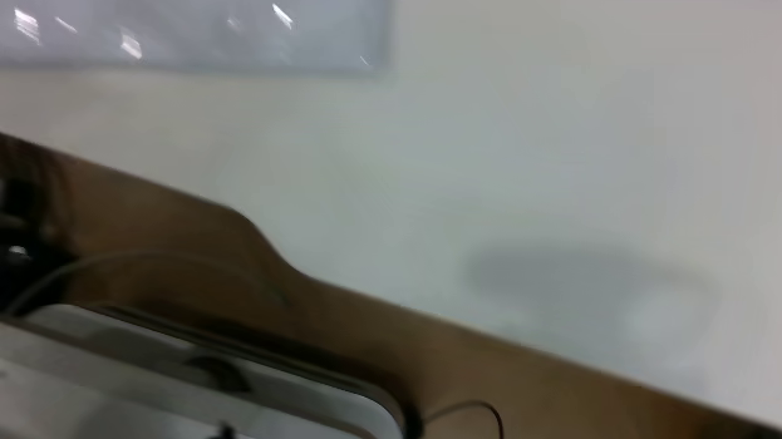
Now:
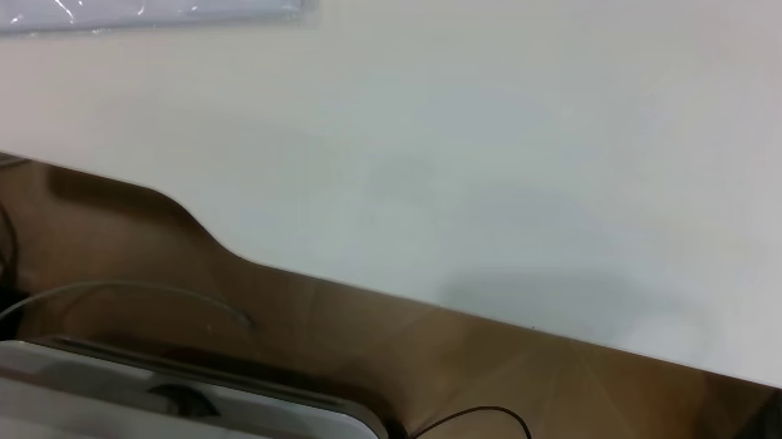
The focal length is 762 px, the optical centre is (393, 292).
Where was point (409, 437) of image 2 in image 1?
[423, 421]
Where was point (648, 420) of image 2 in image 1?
[654, 426]
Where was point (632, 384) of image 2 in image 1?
[641, 390]
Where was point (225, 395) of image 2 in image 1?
[258, 372]
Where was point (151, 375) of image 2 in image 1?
[191, 347]
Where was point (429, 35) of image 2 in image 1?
[483, 98]
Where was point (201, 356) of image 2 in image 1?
[234, 329]
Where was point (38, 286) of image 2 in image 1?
[88, 250]
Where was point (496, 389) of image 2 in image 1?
[511, 384]
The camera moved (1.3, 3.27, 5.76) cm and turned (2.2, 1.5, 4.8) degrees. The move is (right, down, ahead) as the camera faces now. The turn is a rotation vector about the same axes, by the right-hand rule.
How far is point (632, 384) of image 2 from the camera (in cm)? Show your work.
In image 1: (641, 390)
Lens distortion: small
With the camera's turn undone = (641, 390) rotated by (-2.2, -1.5, -4.8) degrees = (629, 399)
Disparity in y = 399 - 384 = 15 px
Pixels from centre = 399 - 292 = 107 px
Depth = (focal length * move down - pixels from centre * move ahead) / disparity = (762 * 3.27 - 107 * 5.76) / 15 = (2491.74 - 616.32) / 15 = 1875.42 / 15 = 125.0 cm
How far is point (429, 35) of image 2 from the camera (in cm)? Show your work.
In image 1: (483, 98)
Lens distortion: small
With the camera's turn undone = (483, 98) rotated by (-2.2, -1.5, -4.8) degrees = (447, 123)
Disparity in y = 123 - 35 = 88 px
Pixels from centre = 123 - 292 = -169 px
Depth = (focal length * move down - pixels from centre * move ahead) / disparity = (762 * 3.27 - (-169) * 5.76) / 88 = (2491.74 - (-973.44)) / 88 = 3465.18 / 88 = 39.4 cm
